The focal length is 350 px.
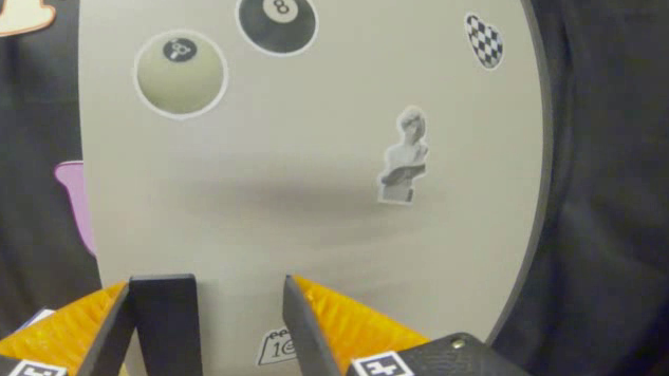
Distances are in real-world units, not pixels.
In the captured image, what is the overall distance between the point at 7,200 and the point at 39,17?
38.0cm

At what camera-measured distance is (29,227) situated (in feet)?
1.372

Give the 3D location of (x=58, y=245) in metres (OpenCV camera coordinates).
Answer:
(-0.451, 0.132, 0.446)

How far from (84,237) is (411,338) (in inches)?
22.14

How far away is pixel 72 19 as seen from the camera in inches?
14.56

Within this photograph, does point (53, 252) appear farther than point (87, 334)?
Yes

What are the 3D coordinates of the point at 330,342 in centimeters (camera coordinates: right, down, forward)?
(0.3, 5.5, 10.0)

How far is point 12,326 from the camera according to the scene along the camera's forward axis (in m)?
0.434

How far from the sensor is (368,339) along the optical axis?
4.03 inches

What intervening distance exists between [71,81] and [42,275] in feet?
1.347

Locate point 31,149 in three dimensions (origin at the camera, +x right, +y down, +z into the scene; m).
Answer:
(-0.476, -0.060, 0.394)

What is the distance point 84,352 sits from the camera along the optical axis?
2.77 inches

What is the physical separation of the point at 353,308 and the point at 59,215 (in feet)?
1.799

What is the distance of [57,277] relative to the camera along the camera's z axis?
17.95 inches

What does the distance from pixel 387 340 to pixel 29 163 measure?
1.939 ft

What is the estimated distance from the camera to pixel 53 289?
0.457m

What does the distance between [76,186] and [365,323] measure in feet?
1.739

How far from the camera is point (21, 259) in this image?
422 mm

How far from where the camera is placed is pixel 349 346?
98 millimetres
